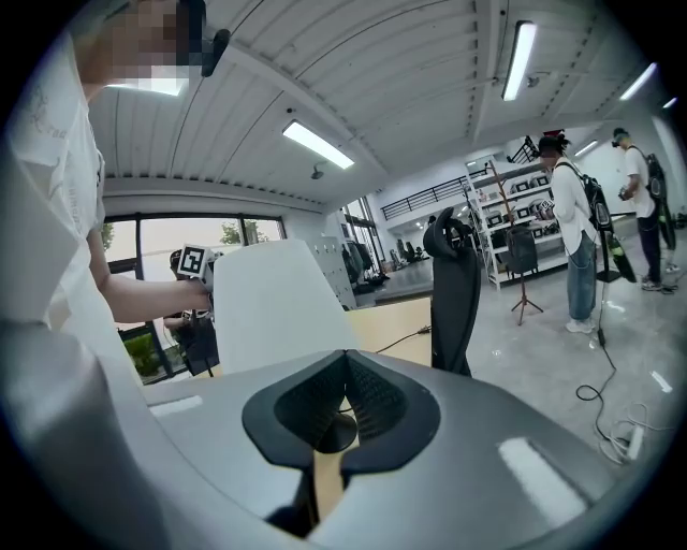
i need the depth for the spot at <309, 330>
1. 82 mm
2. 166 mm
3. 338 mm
2.
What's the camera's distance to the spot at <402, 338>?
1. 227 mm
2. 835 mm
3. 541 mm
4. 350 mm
3.
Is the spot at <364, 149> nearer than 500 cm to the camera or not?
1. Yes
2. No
1.
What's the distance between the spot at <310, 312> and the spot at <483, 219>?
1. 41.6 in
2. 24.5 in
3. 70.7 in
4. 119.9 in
4.
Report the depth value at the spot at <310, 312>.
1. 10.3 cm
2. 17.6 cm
2.
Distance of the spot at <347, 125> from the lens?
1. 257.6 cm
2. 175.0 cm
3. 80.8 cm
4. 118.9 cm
2.
